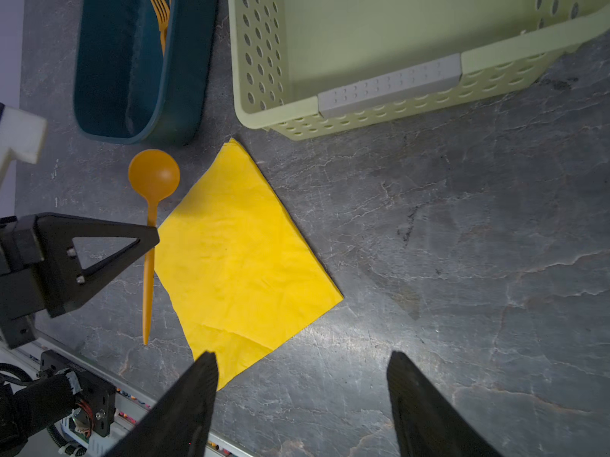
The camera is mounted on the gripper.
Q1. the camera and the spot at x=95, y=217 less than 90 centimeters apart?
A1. yep

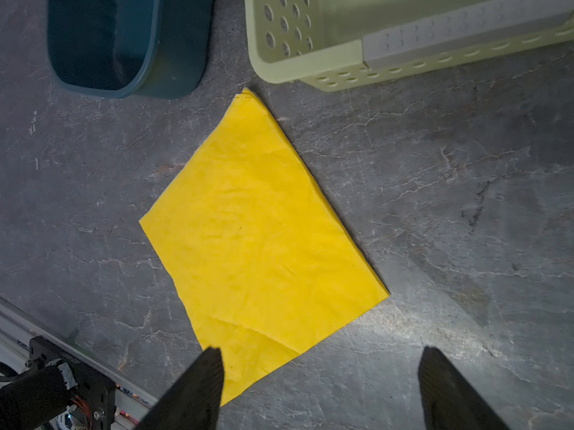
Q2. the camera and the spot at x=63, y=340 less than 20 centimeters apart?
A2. nope

